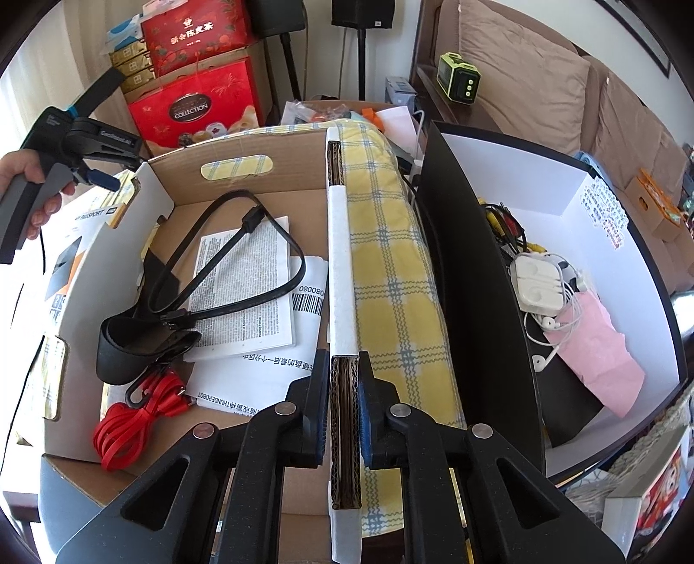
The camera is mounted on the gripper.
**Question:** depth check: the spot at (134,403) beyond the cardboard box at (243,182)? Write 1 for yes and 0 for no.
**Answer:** 0

